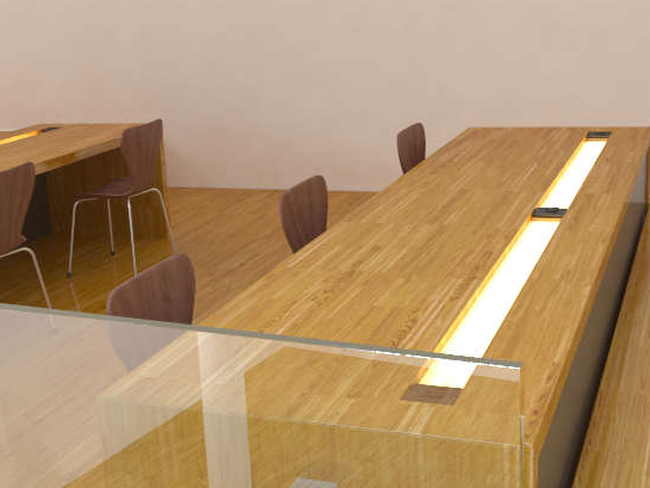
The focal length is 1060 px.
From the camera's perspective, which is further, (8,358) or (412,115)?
(412,115)

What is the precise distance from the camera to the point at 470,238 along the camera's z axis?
2851 millimetres

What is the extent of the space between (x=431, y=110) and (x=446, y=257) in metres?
3.69

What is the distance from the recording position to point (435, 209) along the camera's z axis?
10.5 ft

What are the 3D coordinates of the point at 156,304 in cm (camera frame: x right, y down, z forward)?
(-38, 14, 236)

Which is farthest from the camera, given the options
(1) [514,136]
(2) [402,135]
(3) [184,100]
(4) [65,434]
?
(3) [184,100]

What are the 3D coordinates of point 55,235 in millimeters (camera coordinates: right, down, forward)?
(-1484, -46, 5729)

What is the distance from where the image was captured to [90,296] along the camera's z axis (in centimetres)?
457

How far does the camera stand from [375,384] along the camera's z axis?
5.16 ft

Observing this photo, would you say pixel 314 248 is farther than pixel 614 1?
No

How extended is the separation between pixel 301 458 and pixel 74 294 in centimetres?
315

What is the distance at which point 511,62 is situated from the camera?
19.8ft

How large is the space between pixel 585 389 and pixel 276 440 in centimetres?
103

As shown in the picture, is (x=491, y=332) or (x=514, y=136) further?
(x=514, y=136)

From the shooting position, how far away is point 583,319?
224cm

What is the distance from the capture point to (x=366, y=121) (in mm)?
6402

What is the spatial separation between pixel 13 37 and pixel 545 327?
577 cm

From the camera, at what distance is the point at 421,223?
9.96 feet

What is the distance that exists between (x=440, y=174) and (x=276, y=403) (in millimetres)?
2184

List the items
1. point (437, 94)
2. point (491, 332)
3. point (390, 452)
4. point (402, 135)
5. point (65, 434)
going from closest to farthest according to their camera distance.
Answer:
point (390, 452)
point (65, 434)
point (491, 332)
point (402, 135)
point (437, 94)

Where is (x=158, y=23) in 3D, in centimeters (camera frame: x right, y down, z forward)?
(-106, -141, 669)

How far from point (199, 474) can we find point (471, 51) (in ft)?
15.4

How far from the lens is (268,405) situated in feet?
5.44
